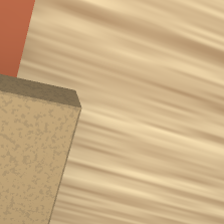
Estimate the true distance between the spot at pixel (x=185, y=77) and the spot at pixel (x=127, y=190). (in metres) ~0.057 m
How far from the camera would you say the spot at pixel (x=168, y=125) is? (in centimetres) ~14.8 cm
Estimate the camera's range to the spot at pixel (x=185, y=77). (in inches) ~5.6 in
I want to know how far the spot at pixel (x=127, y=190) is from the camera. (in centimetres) ~15.7 cm
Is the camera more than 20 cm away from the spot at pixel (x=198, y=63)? No
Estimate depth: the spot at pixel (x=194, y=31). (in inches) ~5.4 in
